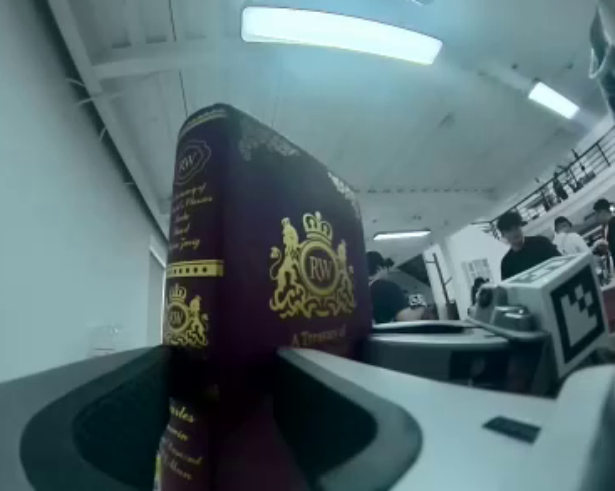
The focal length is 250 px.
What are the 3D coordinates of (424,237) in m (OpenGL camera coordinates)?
(2.624, 0.164, -5.785)

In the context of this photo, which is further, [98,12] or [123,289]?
[123,289]

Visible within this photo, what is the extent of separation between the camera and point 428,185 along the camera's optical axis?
3863 millimetres

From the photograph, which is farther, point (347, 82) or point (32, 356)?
point (347, 82)

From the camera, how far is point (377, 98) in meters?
2.057

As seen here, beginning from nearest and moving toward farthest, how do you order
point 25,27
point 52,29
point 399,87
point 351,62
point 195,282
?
1. point 195,282
2. point 25,27
3. point 52,29
4. point 351,62
5. point 399,87

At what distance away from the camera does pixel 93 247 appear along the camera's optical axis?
4.341 ft

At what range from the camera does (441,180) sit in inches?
148.89

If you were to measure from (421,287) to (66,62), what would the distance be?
875.1 cm

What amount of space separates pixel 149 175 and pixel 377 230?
418.4 cm

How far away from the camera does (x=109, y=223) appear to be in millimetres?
1610

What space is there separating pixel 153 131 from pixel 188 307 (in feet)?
7.352

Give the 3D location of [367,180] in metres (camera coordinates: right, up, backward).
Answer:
(0.804, 0.834, -3.350)

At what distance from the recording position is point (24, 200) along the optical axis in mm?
654

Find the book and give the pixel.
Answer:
(253, 352)

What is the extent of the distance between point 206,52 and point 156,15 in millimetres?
388

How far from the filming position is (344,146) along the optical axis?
2.590m

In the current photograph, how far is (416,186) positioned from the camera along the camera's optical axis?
12.591 feet
